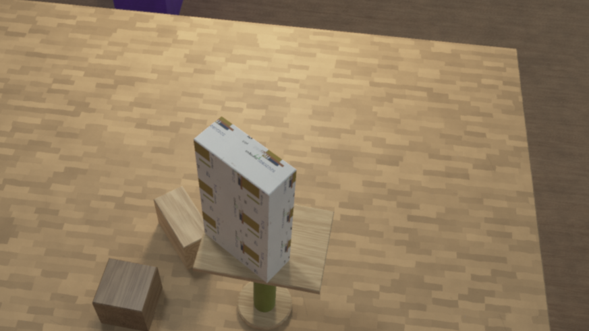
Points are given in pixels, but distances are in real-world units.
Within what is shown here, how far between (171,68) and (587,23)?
1.98 metres

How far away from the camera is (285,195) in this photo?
0.64 metres

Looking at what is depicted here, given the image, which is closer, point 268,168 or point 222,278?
point 268,168

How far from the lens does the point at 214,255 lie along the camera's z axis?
0.76 m

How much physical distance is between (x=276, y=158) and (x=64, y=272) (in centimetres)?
43.9

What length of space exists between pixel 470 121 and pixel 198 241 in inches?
18.86

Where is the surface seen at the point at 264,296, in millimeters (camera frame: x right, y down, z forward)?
(-37, 159, 859)

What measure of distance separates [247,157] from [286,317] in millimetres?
338

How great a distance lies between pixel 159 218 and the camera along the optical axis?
3.118ft

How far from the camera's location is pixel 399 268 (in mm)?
951

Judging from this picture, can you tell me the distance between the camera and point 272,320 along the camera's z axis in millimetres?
892

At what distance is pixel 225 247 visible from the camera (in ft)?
2.49

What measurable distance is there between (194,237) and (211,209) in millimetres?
191

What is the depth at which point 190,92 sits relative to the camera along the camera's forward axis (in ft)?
3.67

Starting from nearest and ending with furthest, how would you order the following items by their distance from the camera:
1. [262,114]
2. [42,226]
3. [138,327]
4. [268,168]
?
[268,168] → [138,327] → [42,226] → [262,114]

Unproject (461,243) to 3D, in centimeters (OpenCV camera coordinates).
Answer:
(23.1, 10.8, 97.8)

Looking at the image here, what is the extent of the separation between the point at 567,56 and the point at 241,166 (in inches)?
85.52

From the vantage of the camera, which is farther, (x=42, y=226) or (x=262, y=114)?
(x=262, y=114)

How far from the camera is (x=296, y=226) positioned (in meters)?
0.78

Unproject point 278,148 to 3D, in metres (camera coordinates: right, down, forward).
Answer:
(-0.024, -0.025, 1.060)

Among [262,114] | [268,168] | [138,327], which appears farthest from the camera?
[262,114]

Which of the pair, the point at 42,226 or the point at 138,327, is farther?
the point at 42,226

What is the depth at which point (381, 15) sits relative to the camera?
258.7 centimetres
